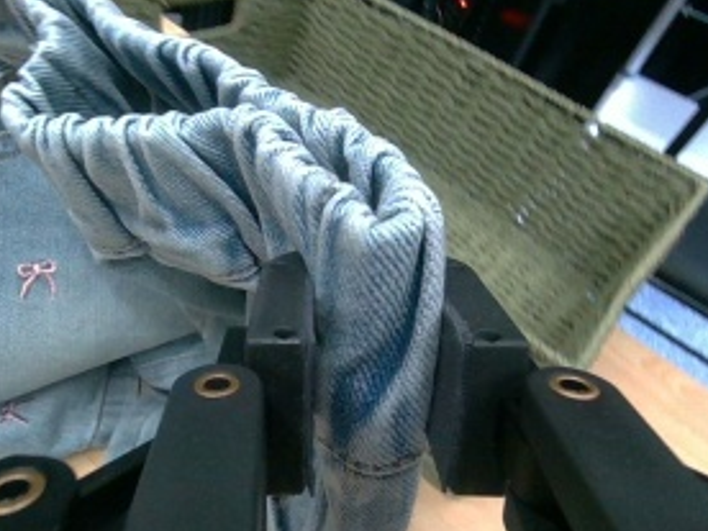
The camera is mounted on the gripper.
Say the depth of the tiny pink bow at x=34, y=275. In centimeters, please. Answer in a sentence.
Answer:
The range from the camera to the tiny pink bow at x=34, y=275 is 19.8 cm.
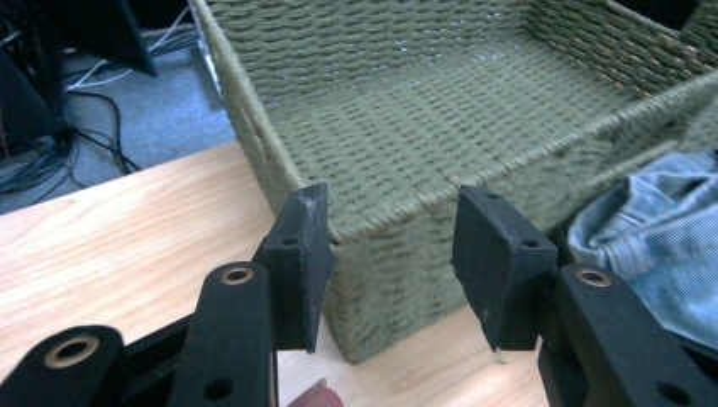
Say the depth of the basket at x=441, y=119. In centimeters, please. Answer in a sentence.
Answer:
The range from the camera to the basket at x=441, y=119 is 35.1 cm.
